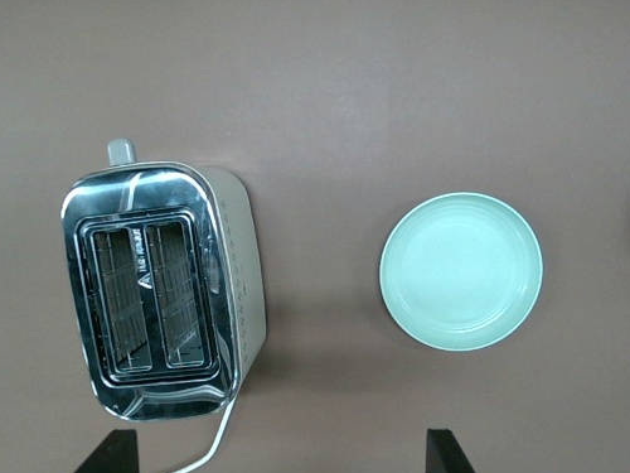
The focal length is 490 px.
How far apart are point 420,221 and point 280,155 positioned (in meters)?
0.19

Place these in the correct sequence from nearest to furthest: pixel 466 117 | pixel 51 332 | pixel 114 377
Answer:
pixel 114 377 < pixel 466 117 < pixel 51 332

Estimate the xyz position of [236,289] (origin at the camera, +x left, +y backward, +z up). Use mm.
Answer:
(77, -477, -52)

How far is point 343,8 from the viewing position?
23.41 inches

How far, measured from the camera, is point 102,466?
12.4 centimetres

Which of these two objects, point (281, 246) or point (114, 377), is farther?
point (281, 246)

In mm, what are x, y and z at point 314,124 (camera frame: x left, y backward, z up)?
(1, -611, 139)

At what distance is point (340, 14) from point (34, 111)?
408mm

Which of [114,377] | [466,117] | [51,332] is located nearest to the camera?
[114,377]

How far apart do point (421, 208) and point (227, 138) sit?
0.26 m

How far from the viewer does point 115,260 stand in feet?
1.57

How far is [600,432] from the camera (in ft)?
2.07

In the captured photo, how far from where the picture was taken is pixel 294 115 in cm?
61.2

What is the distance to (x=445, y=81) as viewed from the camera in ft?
1.96

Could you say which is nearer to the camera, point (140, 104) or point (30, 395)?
point (140, 104)

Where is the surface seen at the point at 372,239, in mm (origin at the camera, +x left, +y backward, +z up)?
(-73, -622, -4)

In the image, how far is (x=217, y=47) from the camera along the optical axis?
1.995 feet

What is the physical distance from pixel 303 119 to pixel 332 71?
67 millimetres

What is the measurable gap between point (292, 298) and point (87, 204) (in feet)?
0.93

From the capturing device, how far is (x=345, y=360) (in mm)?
641

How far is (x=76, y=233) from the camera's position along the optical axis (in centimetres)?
45.4

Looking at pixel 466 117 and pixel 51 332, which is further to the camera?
pixel 51 332

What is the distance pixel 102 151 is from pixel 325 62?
30.6cm
